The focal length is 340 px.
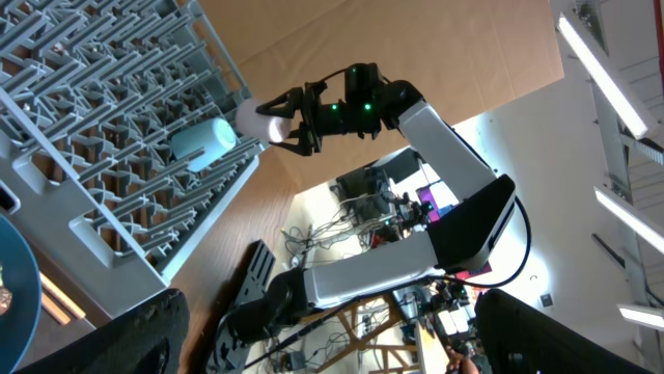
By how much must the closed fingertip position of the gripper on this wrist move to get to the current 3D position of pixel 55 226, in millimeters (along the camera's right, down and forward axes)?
(-276, 6, 235)

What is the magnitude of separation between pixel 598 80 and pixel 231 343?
2917 millimetres

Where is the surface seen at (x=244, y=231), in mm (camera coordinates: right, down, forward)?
(-186, 90, 694)

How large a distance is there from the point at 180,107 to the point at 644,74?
130.96 inches

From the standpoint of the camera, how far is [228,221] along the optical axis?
659 millimetres

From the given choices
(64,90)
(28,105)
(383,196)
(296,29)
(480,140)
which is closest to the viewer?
(28,105)

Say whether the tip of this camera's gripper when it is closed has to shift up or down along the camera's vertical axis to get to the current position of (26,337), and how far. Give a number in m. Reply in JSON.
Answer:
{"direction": "down", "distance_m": 0.089}

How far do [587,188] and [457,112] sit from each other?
10.169 ft

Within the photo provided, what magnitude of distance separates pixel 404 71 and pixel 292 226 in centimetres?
194.1

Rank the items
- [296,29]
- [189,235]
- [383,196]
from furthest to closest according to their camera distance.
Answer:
[383,196] > [296,29] > [189,235]

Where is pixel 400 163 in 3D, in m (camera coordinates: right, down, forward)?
(0.575, -0.206, 2.931)

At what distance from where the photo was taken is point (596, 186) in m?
3.153

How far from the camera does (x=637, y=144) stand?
265.3 cm

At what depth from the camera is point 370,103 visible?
0.567 meters

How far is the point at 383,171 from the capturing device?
299.5cm

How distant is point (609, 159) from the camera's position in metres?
3.017

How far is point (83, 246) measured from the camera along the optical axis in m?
0.339

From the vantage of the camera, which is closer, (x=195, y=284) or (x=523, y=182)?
(x=195, y=284)

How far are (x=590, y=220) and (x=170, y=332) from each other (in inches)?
162.34

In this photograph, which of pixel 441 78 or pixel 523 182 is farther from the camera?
pixel 523 182

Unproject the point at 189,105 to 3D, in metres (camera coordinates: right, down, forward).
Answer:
(-0.288, -0.162, 0.665)

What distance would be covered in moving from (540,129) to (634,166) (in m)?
0.820

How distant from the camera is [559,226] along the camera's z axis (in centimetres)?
336.5

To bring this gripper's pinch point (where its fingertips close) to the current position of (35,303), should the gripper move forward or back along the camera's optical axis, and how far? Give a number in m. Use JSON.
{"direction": "forward", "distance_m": 0.193}

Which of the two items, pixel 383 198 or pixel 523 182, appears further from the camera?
pixel 523 182

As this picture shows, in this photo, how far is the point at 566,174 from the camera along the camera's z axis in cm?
314.4

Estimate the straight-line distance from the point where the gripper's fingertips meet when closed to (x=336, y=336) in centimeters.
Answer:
252.7
